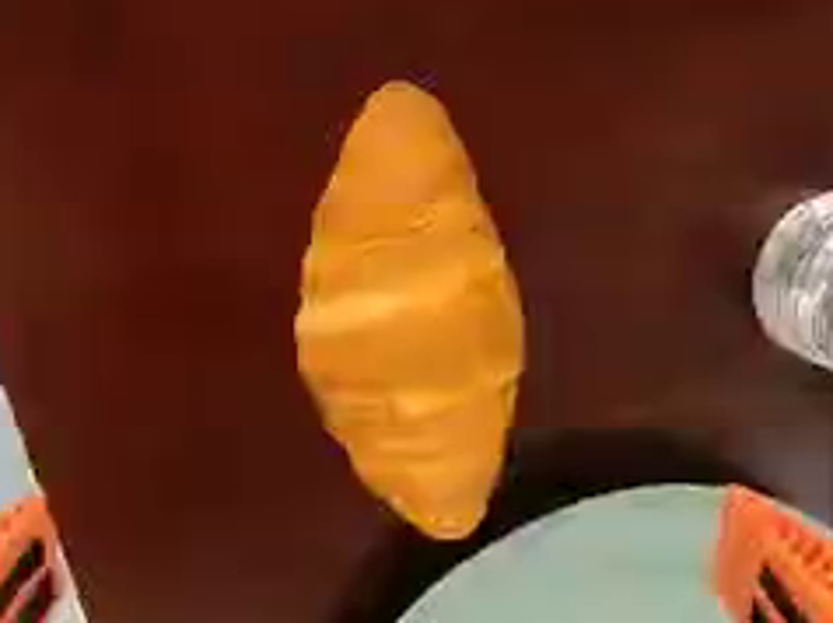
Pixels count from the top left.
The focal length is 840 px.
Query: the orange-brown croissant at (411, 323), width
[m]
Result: 0.065
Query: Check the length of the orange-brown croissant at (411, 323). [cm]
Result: 12.0
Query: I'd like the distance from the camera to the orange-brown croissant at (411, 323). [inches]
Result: 9.4
